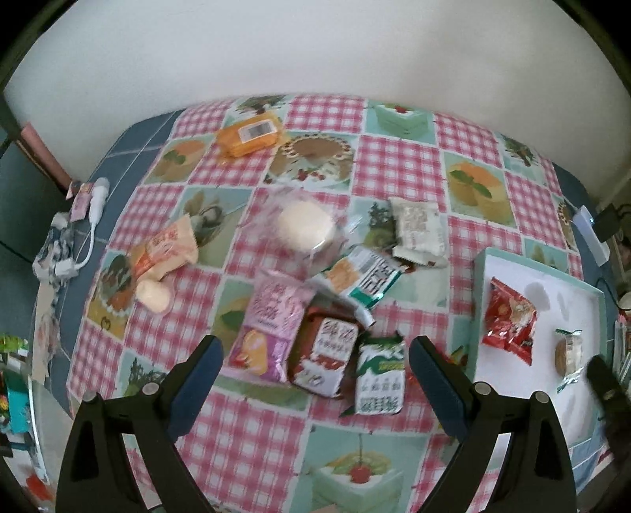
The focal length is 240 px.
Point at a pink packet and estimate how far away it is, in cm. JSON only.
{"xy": [279, 302], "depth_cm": 20.4}
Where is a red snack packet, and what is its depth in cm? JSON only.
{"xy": [511, 316], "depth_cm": 17.6}
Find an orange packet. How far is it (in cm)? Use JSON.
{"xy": [172, 248], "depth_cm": 23.3}
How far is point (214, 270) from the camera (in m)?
0.259
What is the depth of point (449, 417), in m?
0.065
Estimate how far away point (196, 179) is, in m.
0.321
